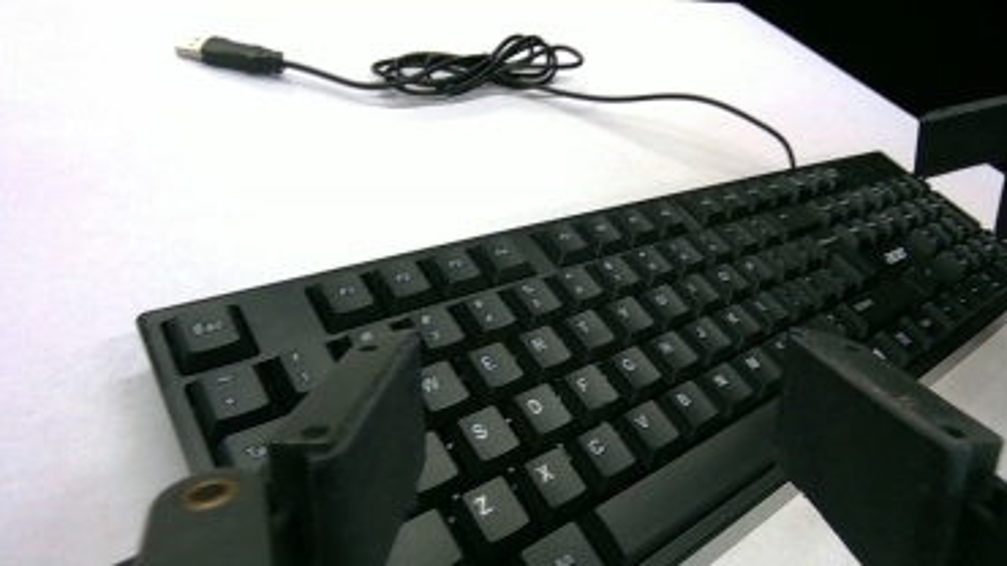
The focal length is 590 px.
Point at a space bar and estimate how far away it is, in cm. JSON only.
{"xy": [646, 515], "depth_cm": 15.9}
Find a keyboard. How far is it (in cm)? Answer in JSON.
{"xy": [600, 319], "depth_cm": 20.1}
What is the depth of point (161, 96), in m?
0.25
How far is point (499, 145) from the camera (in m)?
0.30
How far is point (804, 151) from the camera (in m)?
0.41
